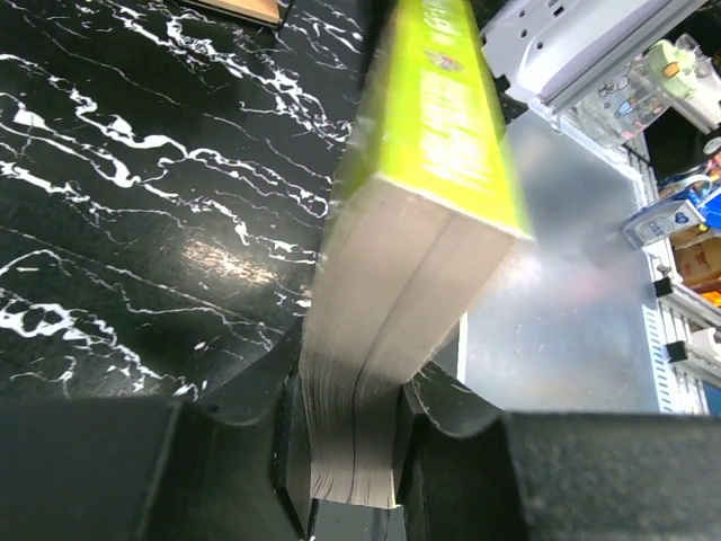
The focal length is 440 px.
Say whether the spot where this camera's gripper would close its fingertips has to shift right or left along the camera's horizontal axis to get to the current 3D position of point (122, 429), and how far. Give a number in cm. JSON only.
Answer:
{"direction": "left", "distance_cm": 1.6}

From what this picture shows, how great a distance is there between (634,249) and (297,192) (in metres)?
0.591

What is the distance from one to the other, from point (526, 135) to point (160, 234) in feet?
1.875

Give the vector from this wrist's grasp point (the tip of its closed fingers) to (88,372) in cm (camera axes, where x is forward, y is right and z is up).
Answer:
(13.7, -17.8, -4.5)

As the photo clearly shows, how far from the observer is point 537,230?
60.1 centimetres

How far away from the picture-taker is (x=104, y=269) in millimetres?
316

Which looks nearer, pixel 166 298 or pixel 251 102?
pixel 166 298

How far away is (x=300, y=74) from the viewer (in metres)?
0.494

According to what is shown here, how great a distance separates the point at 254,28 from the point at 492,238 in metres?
0.515

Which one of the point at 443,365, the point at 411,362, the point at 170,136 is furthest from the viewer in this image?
the point at 443,365

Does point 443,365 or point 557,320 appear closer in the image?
point 443,365

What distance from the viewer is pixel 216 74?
0.435 meters

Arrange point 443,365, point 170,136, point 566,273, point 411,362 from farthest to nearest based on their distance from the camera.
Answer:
point 566,273, point 443,365, point 170,136, point 411,362

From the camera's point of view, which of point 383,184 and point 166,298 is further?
point 166,298

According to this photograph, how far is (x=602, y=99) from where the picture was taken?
0.772 meters

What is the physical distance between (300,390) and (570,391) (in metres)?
0.503

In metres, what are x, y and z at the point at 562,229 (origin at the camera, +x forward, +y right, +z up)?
(0.632, 0.290, 0.066)

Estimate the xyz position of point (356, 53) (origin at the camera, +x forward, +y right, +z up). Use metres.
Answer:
(0.560, -0.007, 0.284)

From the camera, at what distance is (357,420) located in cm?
10.2

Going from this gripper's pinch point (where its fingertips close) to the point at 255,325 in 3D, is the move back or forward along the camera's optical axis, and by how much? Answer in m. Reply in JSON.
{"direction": "forward", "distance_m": 0.207}

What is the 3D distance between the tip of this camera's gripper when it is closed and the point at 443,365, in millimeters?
298

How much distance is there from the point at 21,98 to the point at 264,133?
193 millimetres

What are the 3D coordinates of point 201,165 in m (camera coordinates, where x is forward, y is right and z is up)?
(0.388, -0.143, 0.097)

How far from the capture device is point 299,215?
1.371ft

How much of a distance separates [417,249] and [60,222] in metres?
0.331

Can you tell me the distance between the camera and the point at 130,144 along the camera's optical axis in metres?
0.362

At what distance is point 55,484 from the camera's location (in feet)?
0.098
